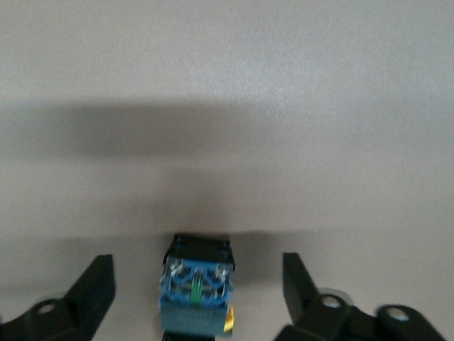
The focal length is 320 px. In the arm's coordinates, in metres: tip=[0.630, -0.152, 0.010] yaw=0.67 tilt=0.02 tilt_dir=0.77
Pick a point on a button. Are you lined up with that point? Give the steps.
Button: pixel (197, 293)
Going straight down, the gripper lands at: (198, 262)
Error right in the image: about 0.001 m
Error up in the image: about -0.006 m
Image right, in the arm's axes = (cos(yaw), sin(yaw)) = (cos(0.67), sin(0.67)) = (0.784, 0.621)
Image up, in the arm's axes = (-sin(yaw), cos(yaw)) = (-0.621, 0.784)
Move = error right * image right + error up * image up = 0.001 * (0.784, 0.621) + (-0.006) * (-0.621, 0.784) = (0.005, -0.004) m
Goal = tip + move = (0.630, -0.152) + (0.005, -0.004) = (0.635, -0.156) m
Distance to move = sqrt(0.005^2 + (-0.004)^2) = 0.006 m
Lined up (within 0.02 m)? 0.006 < 0.02, so yes
